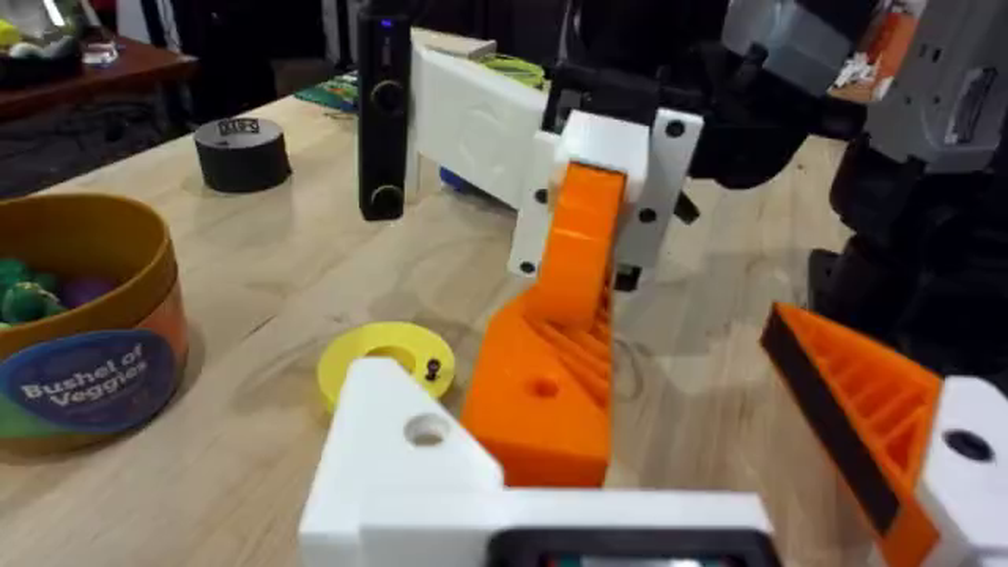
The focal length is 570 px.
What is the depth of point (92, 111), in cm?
295.4
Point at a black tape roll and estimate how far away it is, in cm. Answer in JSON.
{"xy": [240, 142], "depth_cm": 57.0}
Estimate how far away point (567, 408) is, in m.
0.151
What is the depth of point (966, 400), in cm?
14.9
